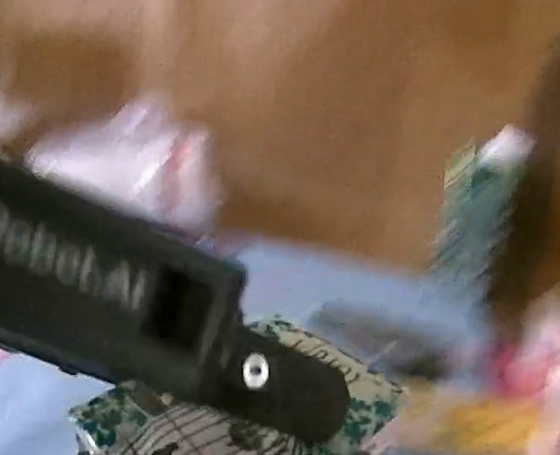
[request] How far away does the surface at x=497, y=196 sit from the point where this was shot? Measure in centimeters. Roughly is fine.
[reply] 45 cm.
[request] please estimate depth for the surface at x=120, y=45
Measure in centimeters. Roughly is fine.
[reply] 62 cm.
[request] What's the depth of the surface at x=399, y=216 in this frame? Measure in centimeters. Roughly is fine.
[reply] 55 cm.
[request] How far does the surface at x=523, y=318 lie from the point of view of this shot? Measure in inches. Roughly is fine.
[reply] 16 in.
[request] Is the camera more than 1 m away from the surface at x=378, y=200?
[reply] Nope.
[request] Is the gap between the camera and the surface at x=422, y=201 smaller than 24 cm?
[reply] Nope.
